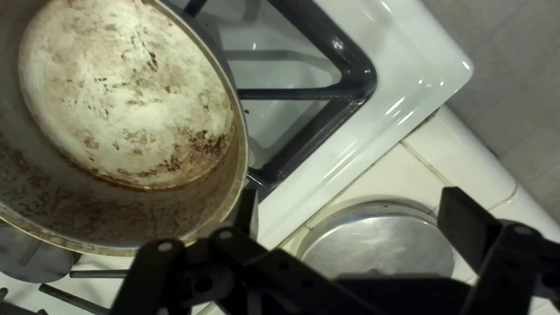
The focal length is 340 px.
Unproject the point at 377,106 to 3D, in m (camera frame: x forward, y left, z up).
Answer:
(0.258, -0.075, 0.039)

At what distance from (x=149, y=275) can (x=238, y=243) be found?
0.028 m

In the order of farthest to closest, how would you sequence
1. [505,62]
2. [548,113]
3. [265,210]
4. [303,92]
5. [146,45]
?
[548,113] > [505,62] > [265,210] > [303,92] > [146,45]

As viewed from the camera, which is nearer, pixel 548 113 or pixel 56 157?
pixel 56 157

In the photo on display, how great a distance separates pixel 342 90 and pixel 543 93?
4.970 feet

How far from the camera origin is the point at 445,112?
0.863 feet

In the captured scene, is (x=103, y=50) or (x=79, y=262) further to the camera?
(x=79, y=262)

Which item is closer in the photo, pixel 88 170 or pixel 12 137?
pixel 12 137

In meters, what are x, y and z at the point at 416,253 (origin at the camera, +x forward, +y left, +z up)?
(0.302, -0.122, -0.086)

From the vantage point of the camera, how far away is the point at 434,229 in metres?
0.289

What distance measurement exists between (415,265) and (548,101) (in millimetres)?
1460

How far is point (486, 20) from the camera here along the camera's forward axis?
3.912ft

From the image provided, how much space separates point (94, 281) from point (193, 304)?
30.2 centimetres

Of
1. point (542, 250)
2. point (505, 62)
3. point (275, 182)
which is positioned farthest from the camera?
point (505, 62)

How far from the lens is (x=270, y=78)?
0.880 ft

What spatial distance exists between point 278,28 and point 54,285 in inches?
13.55

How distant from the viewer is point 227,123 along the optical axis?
224 millimetres

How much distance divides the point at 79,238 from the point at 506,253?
221mm

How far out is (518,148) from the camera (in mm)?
1480

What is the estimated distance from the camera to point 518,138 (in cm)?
145.4

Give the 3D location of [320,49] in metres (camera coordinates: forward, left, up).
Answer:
(0.235, -0.028, 0.075)

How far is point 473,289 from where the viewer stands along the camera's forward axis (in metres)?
0.079

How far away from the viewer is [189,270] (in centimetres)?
11.1
